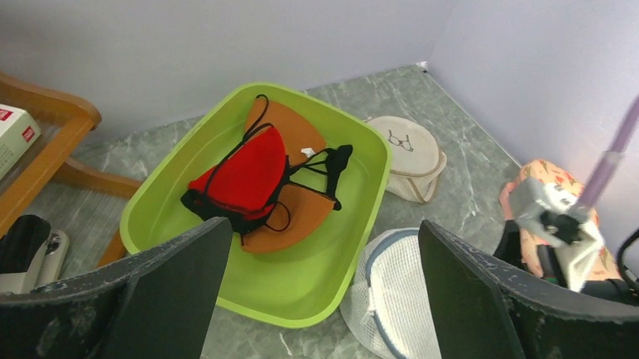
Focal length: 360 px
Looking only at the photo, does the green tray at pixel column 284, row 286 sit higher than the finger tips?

No.

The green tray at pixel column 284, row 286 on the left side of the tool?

Yes

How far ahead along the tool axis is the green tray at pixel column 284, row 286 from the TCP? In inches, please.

4.6 inches forward.

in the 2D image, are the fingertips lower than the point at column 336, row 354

No.

